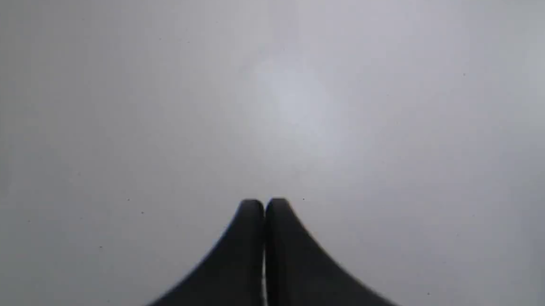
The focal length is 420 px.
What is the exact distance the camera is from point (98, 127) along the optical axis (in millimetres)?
333

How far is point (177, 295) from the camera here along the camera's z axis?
0.230ft

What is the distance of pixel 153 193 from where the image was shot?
1.059 feet

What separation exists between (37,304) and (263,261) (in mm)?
253

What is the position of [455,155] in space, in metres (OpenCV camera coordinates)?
(0.163, 0.002, 0.386)

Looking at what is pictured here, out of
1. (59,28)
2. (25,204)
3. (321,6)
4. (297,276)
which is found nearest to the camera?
(297,276)

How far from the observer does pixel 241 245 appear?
0.090m

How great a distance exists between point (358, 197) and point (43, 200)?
0.786 feet

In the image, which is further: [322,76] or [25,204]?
[322,76]

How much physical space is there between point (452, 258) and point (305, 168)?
5.34 inches

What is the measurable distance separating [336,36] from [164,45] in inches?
6.51

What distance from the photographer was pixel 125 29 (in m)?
0.370

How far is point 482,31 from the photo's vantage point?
0.447 m

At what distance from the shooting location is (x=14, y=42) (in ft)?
1.137

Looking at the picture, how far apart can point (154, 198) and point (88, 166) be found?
0.056 m

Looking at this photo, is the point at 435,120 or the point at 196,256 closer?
the point at 196,256

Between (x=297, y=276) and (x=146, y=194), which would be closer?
(x=297, y=276)

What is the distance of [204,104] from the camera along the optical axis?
35.7 cm

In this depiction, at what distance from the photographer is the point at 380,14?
1.418 ft

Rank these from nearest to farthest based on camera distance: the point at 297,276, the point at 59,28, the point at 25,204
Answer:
the point at 297,276
the point at 25,204
the point at 59,28

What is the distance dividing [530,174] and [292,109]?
22.3 cm

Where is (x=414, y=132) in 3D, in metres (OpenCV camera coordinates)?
(0.127, -0.019, 0.386)

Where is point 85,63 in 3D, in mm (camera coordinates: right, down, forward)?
(-157, -75, 351)
